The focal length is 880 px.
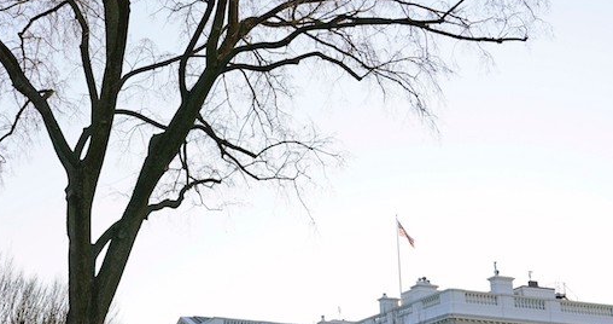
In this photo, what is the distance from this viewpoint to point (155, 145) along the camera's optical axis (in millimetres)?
14046

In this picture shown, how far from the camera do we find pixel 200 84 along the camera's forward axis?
14210mm

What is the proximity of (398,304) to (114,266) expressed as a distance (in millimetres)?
35198

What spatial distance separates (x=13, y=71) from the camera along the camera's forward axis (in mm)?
14301

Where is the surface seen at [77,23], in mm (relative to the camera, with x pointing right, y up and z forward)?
(-4288, 2596, 16391)

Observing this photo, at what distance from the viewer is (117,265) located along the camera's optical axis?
1337cm

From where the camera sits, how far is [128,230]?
13.6 metres

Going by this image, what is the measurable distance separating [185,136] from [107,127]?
1264 millimetres

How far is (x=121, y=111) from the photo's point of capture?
51.2ft

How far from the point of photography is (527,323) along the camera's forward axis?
42.9 m

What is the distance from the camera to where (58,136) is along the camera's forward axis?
1410 centimetres

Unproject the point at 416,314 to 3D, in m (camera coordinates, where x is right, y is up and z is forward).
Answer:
(5.33, -7.48, 43.72)

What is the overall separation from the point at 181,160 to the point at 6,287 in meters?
21.9

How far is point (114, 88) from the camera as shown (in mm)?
14306

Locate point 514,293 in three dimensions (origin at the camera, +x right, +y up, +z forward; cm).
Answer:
(1007, -643, 4431)

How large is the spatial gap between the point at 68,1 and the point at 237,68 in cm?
330

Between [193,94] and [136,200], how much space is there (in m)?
1.92
